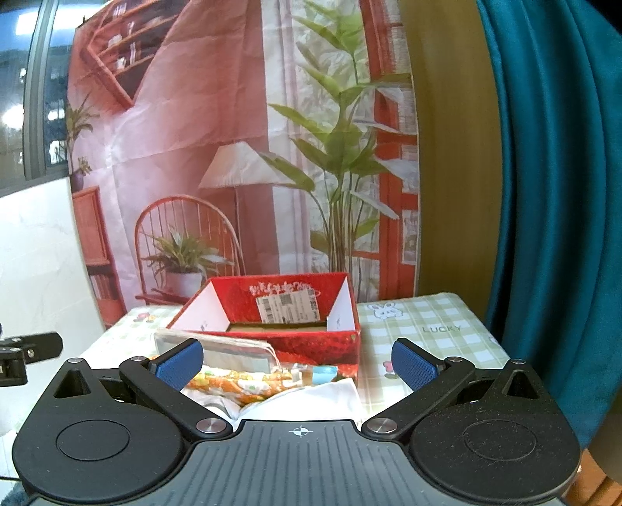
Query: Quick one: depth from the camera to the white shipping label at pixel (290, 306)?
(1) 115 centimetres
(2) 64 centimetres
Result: (2)
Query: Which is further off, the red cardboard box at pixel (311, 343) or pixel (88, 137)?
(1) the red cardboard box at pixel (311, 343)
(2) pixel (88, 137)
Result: (2)
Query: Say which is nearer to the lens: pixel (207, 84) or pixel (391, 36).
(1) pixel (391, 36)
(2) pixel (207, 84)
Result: (1)
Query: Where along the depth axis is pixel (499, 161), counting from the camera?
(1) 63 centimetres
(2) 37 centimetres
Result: (1)
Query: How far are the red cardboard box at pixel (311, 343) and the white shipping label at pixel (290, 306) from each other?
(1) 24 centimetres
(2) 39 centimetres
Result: (1)
